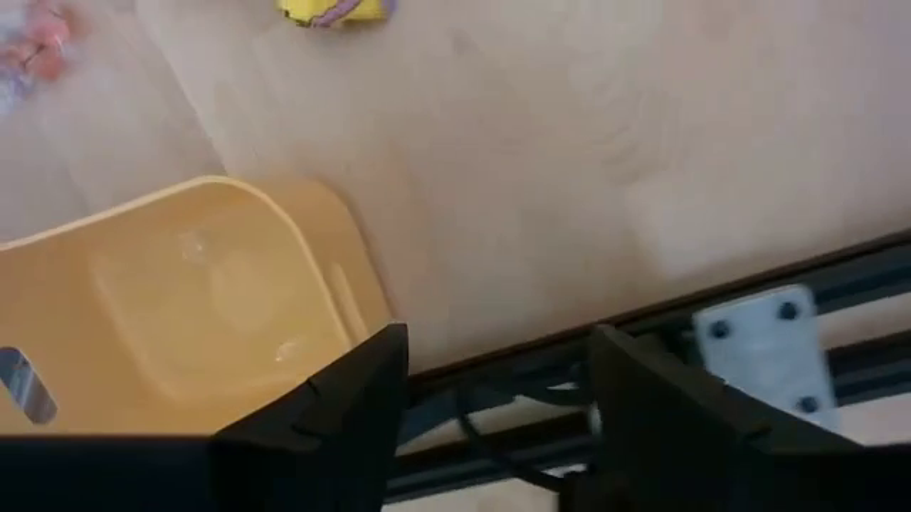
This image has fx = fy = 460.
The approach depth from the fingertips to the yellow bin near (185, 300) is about 160 mm.
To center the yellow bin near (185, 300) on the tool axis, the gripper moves 179 mm left and 67 mm down.
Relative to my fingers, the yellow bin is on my left.
